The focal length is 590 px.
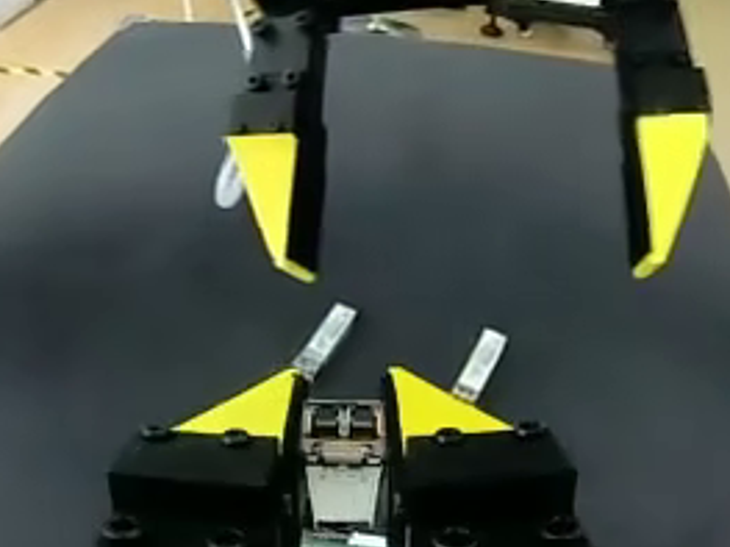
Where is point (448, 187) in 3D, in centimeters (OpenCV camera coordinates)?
(6.6, -6.7, 45.6)

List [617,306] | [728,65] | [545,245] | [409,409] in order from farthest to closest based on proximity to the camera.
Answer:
[728,65] > [545,245] > [617,306] > [409,409]

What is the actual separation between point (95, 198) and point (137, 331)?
14.5 centimetres

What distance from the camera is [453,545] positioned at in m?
0.071

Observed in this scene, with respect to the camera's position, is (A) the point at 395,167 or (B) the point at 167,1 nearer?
(A) the point at 395,167

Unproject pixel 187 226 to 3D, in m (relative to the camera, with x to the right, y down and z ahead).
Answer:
(-0.132, -0.032, 0.422)

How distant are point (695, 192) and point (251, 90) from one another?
1.423 ft

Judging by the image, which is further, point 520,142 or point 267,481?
point 520,142

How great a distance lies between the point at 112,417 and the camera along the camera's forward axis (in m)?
0.317

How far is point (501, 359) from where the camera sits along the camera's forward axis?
1.155ft

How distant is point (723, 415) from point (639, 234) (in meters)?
0.265

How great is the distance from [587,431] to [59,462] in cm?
30.0

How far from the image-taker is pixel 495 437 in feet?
0.297

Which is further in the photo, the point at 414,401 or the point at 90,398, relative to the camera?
the point at 90,398

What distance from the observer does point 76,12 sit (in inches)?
93.44

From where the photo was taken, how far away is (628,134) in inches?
5.12

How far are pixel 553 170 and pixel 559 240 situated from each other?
8.1 cm

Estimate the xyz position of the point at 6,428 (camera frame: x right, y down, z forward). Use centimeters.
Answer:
(-21.5, 10.5, 30.3)

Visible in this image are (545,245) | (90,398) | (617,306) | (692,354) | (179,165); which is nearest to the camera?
(90,398)

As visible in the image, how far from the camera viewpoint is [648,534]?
0.888ft

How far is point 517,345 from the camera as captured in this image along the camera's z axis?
0.359m

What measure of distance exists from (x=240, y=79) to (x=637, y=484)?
49.7cm

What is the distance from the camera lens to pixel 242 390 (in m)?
0.335
